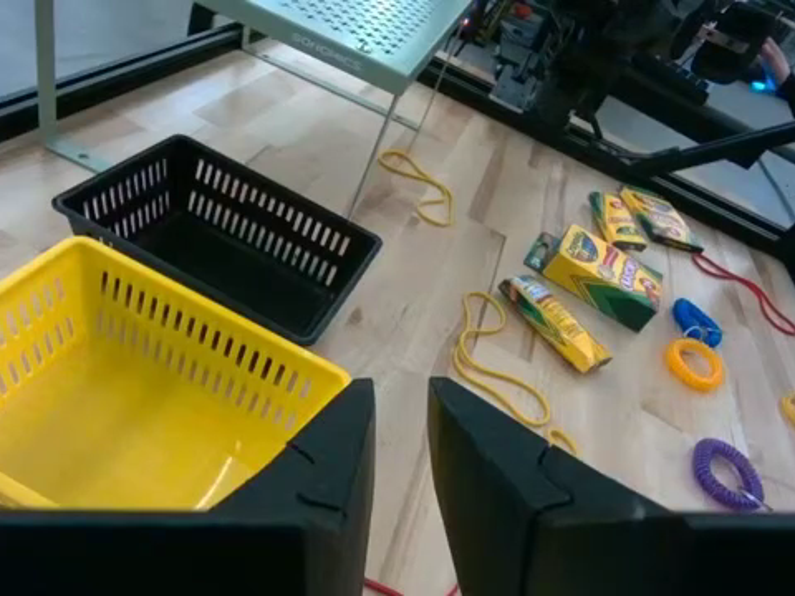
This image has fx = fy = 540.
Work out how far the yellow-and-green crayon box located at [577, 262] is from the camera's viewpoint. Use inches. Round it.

~18 inches.

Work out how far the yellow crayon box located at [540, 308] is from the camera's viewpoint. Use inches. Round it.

~16 inches.

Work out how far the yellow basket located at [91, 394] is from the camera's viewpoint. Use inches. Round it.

~10 inches.

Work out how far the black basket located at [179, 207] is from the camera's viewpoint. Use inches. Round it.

~14 inches.

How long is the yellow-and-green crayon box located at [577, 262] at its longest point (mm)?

~123 millimeters.

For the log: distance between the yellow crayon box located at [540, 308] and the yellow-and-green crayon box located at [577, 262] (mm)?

~82 millimeters.

